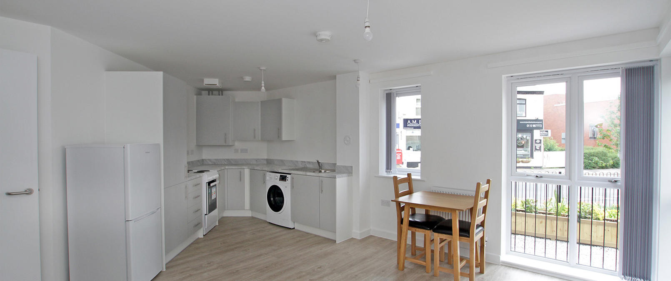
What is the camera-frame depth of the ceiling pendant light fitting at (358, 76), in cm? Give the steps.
Edge pixels: (357, 59), (356, 87)
True size across the view ≈ 36.4 cm
Size in pixels = √((357 − 356)² + (87 − 59)²) = 28 px
Focal length ≈ 320 px
Depth = focal length × true size ÷ size in pixels = 320 × 36.4 ÷ 28 = 416.0 cm
